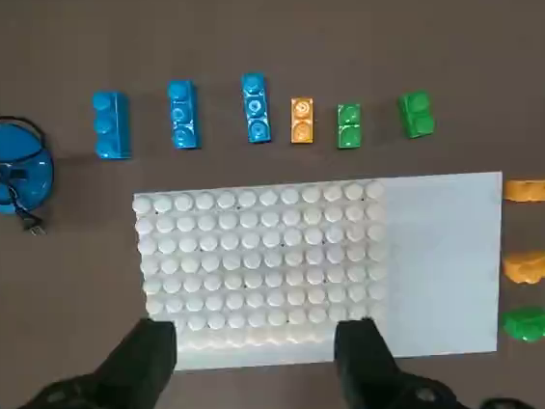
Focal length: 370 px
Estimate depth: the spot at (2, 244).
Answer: 61.1 centimetres.
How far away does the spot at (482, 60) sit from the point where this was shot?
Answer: 55.0 centimetres.
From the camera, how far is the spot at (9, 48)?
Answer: 56.7 centimetres.
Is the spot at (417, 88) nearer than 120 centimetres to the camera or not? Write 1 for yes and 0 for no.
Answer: 1
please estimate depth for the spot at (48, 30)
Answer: 56.1 centimetres.
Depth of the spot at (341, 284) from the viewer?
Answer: 57.2 centimetres.
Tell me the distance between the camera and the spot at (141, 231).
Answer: 56.4 centimetres.
